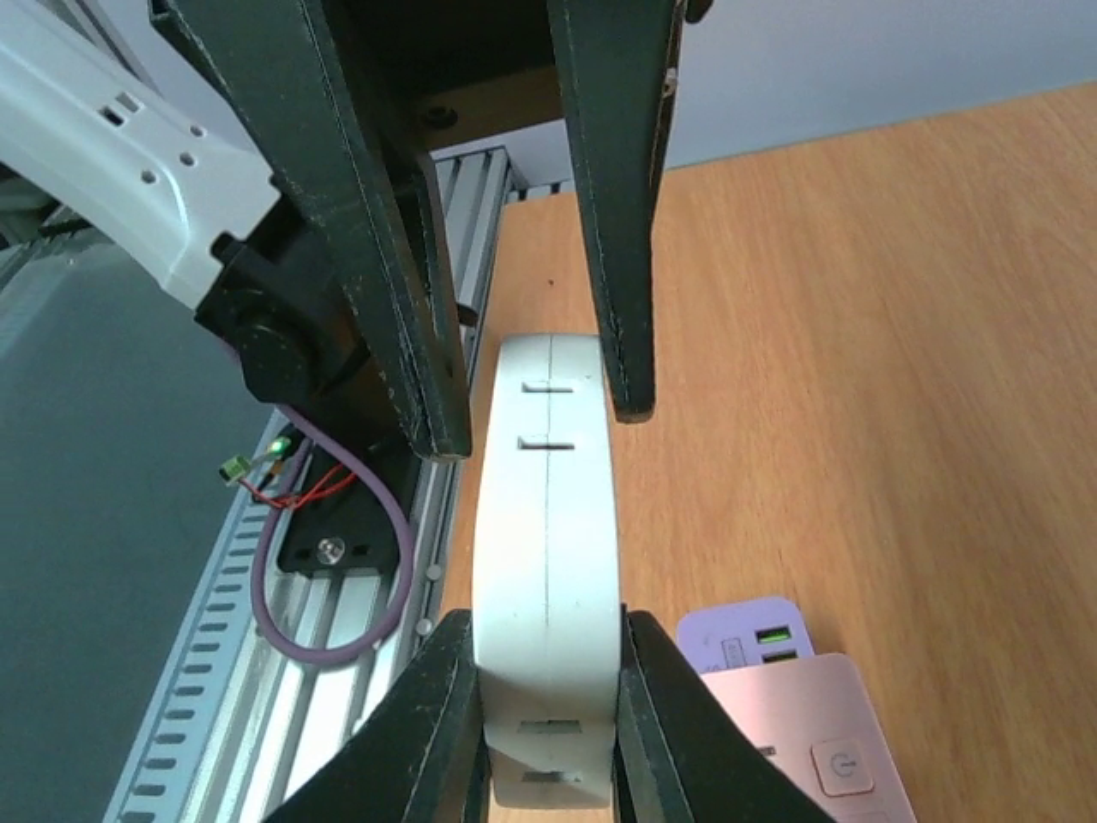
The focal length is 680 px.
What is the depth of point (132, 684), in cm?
35.5
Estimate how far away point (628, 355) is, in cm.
9.5
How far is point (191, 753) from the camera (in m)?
0.317
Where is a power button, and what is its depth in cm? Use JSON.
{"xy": [840, 762], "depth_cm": 16.9}
